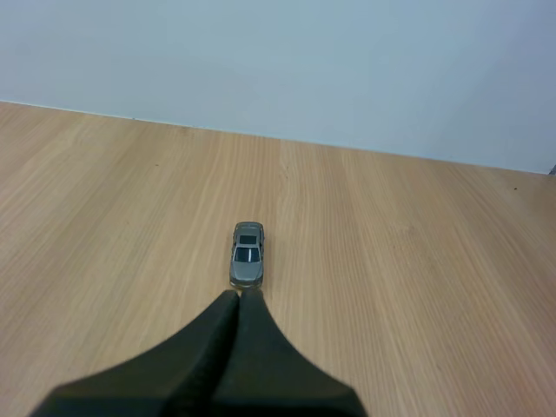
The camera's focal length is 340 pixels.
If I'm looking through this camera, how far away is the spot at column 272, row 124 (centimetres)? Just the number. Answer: 45
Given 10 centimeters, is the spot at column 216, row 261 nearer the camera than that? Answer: No
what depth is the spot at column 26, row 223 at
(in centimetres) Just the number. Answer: 28
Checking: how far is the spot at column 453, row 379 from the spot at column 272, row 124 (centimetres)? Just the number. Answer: 35
